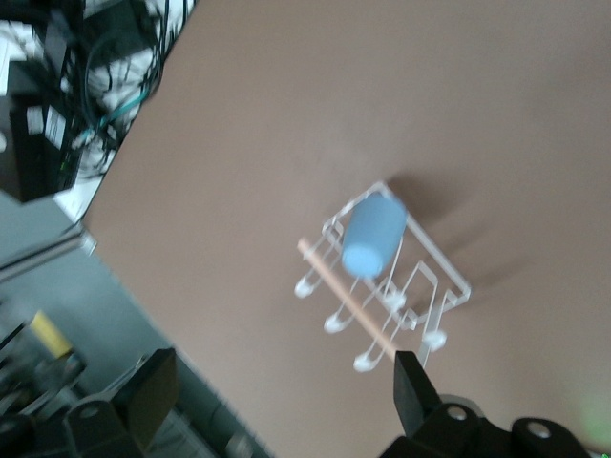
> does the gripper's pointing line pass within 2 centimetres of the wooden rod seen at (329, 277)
No
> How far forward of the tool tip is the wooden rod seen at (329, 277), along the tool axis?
30.5 centimetres
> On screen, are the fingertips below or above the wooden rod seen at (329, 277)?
Below
